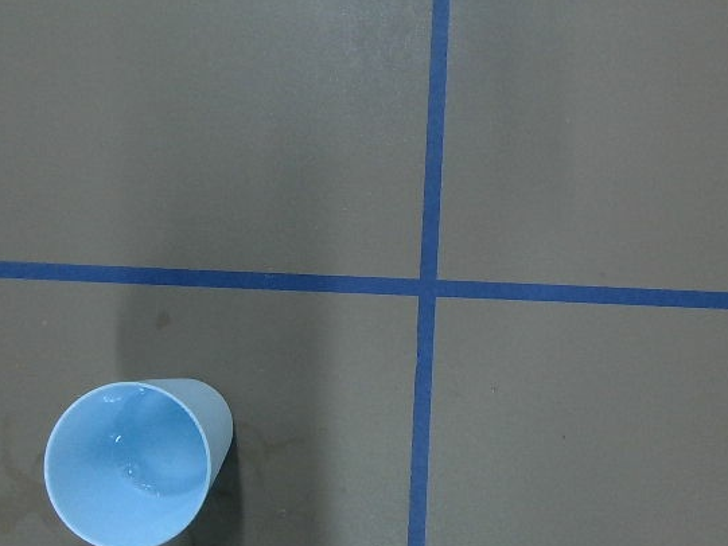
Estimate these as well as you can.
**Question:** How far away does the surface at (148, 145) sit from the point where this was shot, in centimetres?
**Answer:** 36.9 centimetres.

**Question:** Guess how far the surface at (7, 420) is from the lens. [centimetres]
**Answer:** Estimated at 37.1 centimetres.

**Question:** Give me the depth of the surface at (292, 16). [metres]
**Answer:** Its depth is about 0.366 metres.

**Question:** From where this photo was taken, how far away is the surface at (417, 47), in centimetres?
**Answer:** The camera is 36.3 centimetres from the surface at (417, 47).

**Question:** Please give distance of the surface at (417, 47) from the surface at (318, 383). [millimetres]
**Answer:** Around 206 millimetres.

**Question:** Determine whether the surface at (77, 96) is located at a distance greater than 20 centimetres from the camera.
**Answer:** Yes.

